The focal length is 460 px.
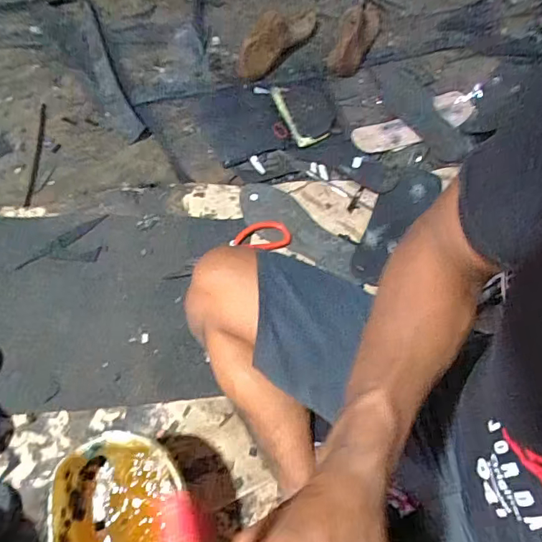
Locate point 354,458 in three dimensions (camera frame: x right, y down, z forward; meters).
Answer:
(0.053, 0.119, 0.294)

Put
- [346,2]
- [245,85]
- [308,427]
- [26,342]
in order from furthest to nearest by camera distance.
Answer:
[346,2] > [245,85] > [26,342] > [308,427]

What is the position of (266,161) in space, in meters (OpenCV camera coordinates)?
(-0.007, -0.195, 0.813)

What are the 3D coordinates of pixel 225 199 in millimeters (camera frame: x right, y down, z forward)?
(-75, -117, 755)

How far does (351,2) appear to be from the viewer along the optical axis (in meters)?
0.965

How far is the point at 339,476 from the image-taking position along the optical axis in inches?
11.23

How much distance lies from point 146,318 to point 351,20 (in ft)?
2.152

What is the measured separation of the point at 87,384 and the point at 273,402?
269 mm

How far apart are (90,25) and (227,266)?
2.460 feet

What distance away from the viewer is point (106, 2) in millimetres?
1078

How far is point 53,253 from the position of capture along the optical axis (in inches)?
27.39

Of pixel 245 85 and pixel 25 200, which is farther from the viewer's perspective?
pixel 245 85

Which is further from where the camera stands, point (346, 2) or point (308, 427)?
point (346, 2)

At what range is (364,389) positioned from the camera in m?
0.328

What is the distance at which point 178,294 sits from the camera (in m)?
0.686

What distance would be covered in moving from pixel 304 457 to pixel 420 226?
292 mm

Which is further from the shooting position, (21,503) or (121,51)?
(121,51)

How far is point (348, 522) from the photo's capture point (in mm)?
256

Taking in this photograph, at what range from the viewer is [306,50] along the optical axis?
93.8 cm

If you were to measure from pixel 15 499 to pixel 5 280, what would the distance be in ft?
0.978

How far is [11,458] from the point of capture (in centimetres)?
58.0

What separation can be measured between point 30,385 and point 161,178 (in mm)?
376

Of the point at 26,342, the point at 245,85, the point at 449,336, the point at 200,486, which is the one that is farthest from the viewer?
the point at 245,85
